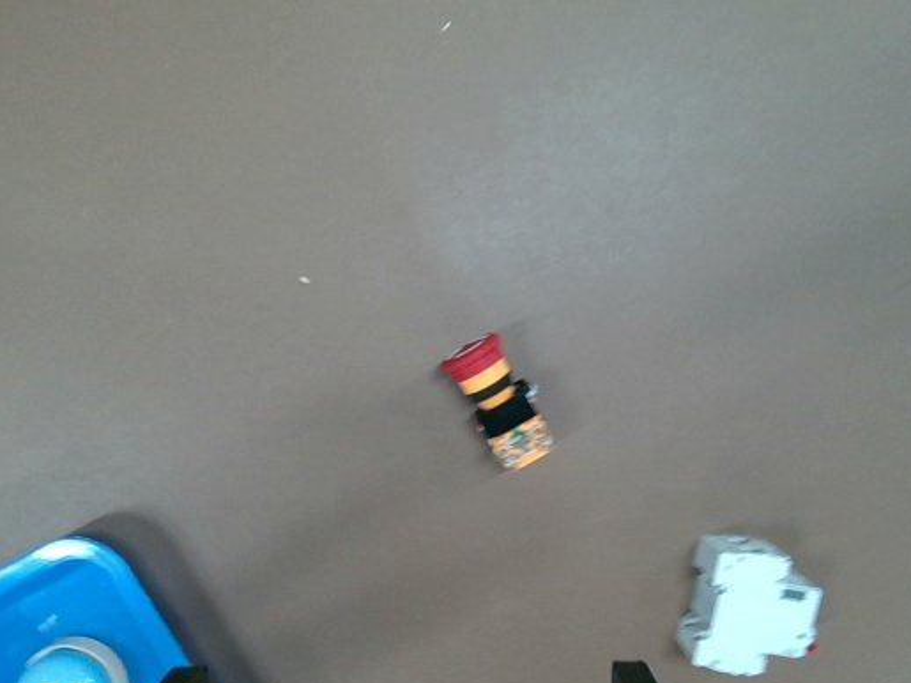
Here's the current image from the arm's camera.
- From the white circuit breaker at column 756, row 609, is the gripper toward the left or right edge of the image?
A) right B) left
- B
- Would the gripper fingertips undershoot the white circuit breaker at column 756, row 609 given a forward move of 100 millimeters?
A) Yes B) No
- A
